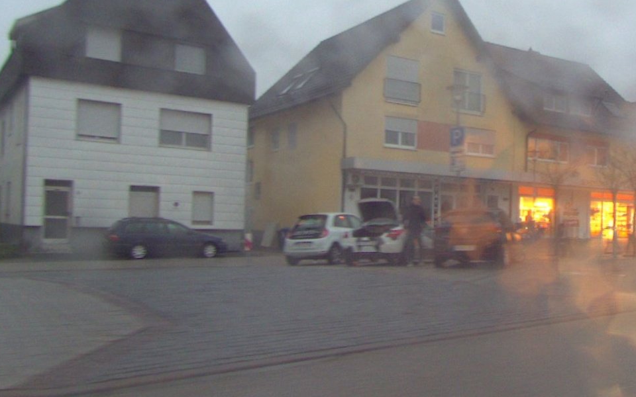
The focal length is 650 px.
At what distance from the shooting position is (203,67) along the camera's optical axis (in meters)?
28.5

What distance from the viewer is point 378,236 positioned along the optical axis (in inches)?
656

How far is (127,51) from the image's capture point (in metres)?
26.8

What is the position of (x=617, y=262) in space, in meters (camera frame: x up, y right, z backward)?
(-1.46, 7.13, -14.89)

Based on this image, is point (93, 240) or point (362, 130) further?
point (362, 130)

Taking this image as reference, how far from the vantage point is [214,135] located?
28.6 m

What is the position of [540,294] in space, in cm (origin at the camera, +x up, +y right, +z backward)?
(-138, 335, -955)

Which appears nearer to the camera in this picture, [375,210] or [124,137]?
[375,210]

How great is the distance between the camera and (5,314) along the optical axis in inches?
289

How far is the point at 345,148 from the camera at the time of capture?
30.1 meters

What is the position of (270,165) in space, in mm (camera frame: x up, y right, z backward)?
(1766, -2548, -36770)

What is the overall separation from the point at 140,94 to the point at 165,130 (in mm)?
1822

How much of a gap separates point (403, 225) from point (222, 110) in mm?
14505

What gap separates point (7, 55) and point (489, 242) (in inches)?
876

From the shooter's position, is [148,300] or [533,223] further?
[533,223]

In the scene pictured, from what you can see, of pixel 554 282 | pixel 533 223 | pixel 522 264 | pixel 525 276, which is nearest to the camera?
pixel 554 282

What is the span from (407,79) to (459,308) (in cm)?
2461

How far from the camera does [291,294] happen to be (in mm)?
9095

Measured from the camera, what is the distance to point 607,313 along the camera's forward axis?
832cm

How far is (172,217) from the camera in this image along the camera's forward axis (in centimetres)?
2529

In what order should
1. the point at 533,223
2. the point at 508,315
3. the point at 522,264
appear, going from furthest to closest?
1. the point at 533,223
2. the point at 522,264
3. the point at 508,315

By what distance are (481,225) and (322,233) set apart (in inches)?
213

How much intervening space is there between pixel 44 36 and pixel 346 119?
12587mm
